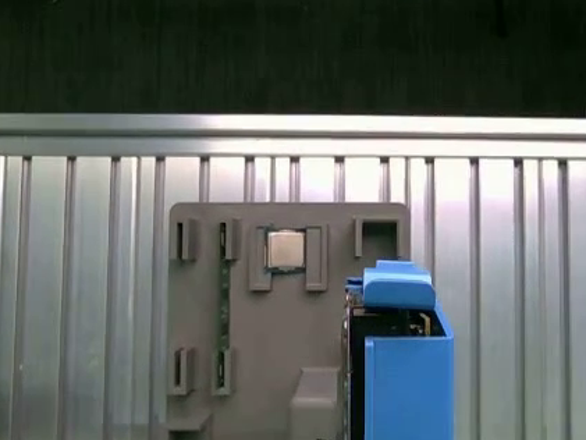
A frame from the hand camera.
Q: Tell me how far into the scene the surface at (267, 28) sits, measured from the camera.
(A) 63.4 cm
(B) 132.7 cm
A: B
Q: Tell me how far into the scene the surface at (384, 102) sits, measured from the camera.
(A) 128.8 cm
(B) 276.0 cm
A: A
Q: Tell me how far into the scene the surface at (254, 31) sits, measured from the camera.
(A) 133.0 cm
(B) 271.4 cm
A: A
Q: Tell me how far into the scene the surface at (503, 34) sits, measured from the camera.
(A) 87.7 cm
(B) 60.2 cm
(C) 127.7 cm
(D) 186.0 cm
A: C
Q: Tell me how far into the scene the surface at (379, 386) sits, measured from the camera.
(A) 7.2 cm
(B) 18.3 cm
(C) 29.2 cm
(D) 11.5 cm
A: D
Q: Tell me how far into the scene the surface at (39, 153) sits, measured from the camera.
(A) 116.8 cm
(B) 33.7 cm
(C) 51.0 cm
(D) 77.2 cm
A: C
